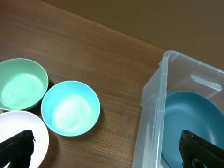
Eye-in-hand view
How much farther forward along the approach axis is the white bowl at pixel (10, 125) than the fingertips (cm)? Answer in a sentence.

For the fingertips to be even with the white bowl at pixel (10, 125), the arm must advance 16.2 cm.

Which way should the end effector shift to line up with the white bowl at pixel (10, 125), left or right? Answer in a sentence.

The white bowl at pixel (10, 125) is positioned to the gripper's left.

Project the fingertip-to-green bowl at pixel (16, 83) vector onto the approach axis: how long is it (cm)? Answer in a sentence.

Along where the gripper points, the separation between its tips and the green bowl at pixel (16, 83) is 24.8 cm.

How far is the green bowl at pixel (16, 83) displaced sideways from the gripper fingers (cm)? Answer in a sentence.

The TCP must translate sideways to align with the green bowl at pixel (16, 83), by 21.6 cm to the left.

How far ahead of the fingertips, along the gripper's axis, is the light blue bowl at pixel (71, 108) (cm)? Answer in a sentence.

To be level with the light blue bowl at pixel (71, 108), the gripper must still advance 22.8 cm.

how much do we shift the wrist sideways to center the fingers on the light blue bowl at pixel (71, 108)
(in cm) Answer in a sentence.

The lateral shift required before the jaws line up with the light blue bowl at pixel (71, 108) is 8.7 cm to the left.

